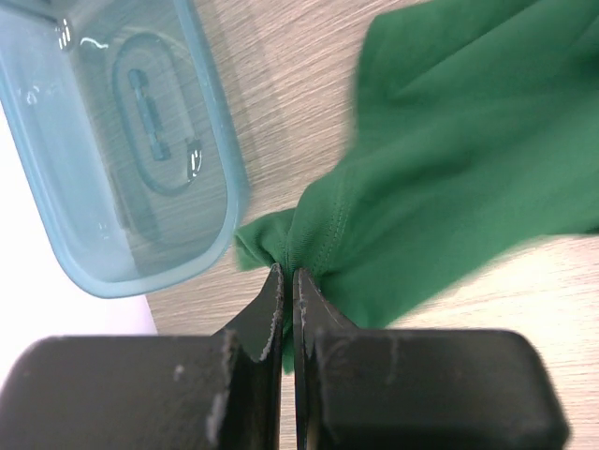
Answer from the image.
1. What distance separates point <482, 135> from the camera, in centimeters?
about 28.6 centimeters
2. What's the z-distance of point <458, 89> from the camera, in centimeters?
about 29.1 centimeters
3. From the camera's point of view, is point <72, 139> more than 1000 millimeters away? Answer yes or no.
no
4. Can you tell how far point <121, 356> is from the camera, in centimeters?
about 3.3 centimeters
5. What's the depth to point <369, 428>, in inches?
about 1.2 inches
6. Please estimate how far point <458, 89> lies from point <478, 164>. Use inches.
about 2.5 inches
